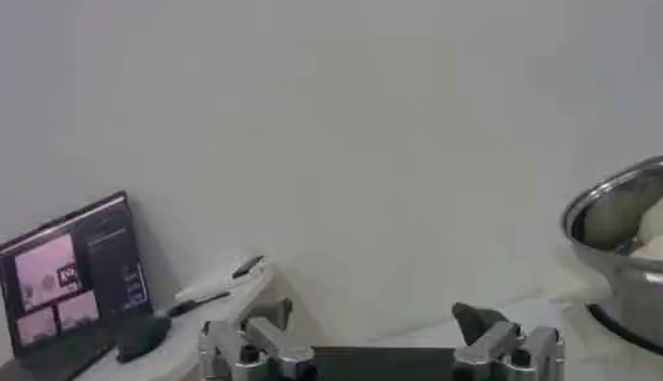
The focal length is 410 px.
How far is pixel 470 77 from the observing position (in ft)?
2.141

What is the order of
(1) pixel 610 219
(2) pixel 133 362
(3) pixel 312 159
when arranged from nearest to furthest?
(1) pixel 610 219, (2) pixel 133 362, (3) pixel 312 159

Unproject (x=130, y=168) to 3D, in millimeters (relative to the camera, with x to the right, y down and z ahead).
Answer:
(-392, -42, 833)

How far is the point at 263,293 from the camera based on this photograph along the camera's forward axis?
0.816 metres

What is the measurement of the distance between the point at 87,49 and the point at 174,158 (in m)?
0.256

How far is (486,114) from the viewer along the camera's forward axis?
0.659 m

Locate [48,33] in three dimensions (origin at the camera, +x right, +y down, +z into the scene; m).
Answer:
(-0.532, -0.295, 0.814)

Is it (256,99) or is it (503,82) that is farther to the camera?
(256,99)

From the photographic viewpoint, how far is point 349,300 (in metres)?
0.787

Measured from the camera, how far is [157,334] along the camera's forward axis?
1.930 ft

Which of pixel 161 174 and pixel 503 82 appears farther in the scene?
pixel 161 174

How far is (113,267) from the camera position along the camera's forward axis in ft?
2.658

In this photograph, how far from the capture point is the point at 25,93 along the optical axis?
85.3 cm

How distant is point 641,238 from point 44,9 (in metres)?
1.015

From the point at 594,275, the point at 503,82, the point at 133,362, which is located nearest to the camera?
the point at 594,275

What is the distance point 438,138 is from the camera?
26.99 inches

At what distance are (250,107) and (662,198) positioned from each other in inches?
24.32

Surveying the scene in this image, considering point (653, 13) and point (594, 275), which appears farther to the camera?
point (653, 13)

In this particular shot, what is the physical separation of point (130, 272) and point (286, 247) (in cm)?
29.9

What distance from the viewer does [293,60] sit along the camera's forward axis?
28.22 inches

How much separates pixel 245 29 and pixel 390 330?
23.84 inches

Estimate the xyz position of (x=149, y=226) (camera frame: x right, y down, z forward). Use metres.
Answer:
(-0.366, 0.073, 0.851)

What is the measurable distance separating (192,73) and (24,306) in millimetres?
582
